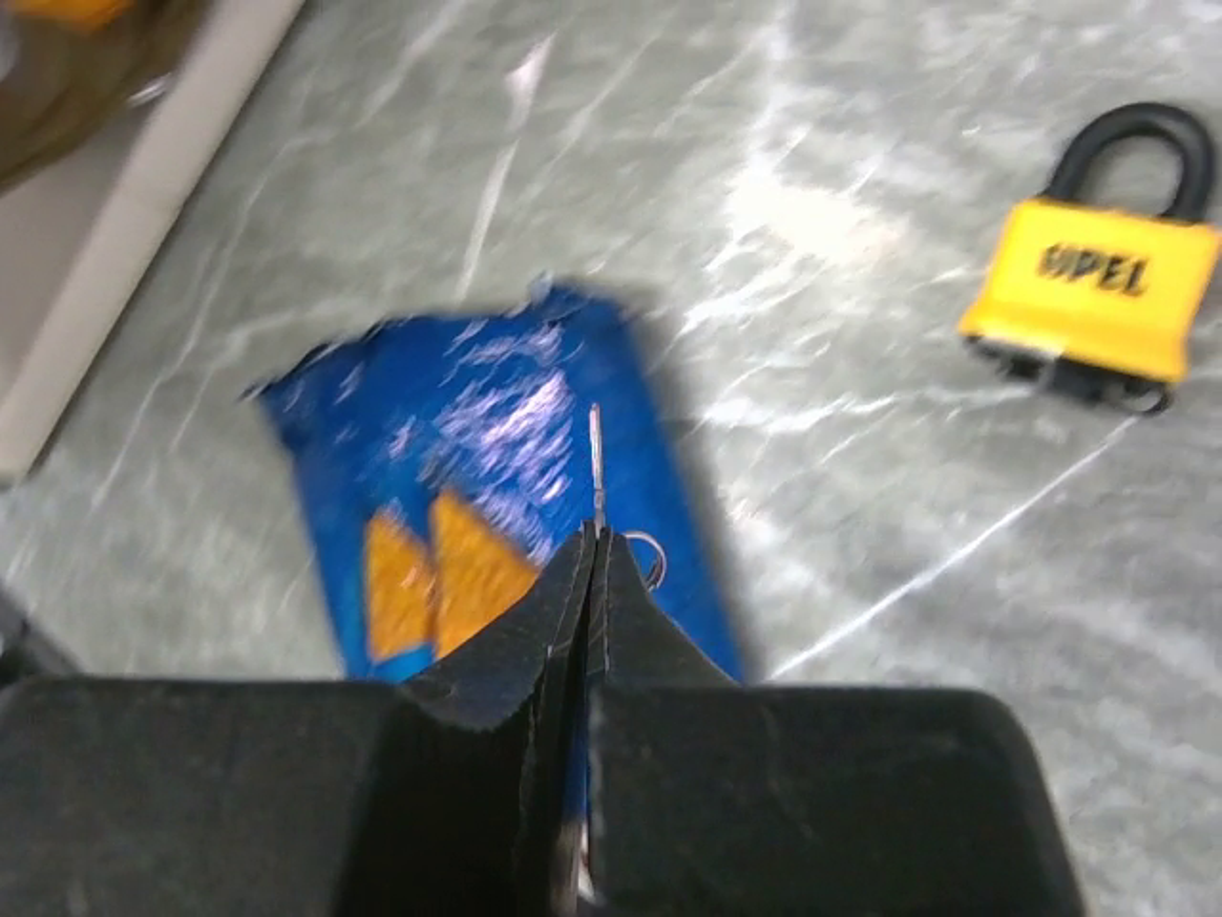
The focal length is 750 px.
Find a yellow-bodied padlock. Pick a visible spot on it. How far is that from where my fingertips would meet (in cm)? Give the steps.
Where the fingertips would meet: at (598, 547), depth ≈ 14.9 cm
Yellow-bodied padlock: at (1093, 295), depth ≈ 17.1 cm
Forward = object depth − fingertip depth = 17.1 − 14.9 = 2.2 cm
Right of the fingertips ≈ 11.3 cm
Down from the fingertips ≈ -5.5 cm
Straight-line distance = √(forward² + right² + down²) = √(2.2² + 11.3² + (-5.5)²) = 12.8 cm
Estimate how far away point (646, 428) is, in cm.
23.6
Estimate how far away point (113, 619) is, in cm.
43.7
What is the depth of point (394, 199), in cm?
29.5
